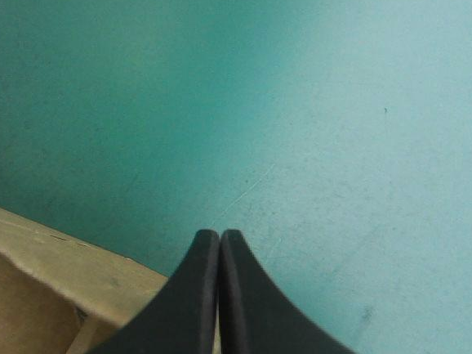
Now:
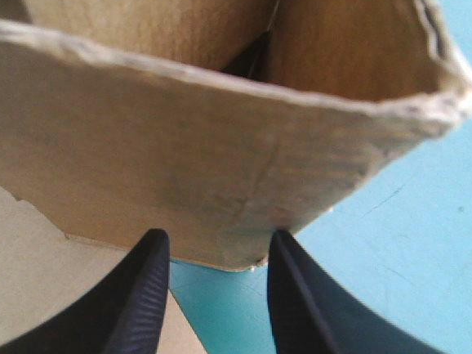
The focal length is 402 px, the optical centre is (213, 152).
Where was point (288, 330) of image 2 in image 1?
on the gripper
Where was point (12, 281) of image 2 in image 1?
out of view
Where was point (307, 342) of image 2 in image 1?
on the gripper
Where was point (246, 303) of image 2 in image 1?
out of view
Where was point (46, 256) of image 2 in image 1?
out of view
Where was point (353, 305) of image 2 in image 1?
on the gripper
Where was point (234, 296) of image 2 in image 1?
out of view
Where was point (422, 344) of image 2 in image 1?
on the gripper
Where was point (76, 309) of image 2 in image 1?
on the gripper
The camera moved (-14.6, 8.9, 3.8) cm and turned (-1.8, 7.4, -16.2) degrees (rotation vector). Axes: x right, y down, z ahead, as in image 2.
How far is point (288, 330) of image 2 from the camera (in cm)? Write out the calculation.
Match in image 1: it moves with the camera, so can't triangulate
Estimated depth ≈ 9.4 cm
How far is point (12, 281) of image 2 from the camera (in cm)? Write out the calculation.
Match in image 1: out of view, so can't triangulate
Estimated depth ≈ 21.3 cm
